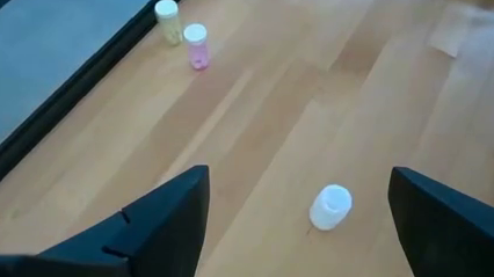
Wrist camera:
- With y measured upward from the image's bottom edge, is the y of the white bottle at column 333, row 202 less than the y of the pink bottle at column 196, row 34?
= yes
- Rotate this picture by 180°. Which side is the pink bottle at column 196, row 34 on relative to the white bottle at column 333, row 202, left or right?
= right
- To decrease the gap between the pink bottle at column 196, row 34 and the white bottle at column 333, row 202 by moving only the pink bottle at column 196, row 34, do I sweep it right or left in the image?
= right
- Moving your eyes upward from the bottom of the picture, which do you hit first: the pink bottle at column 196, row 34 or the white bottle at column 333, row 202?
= the white bottle
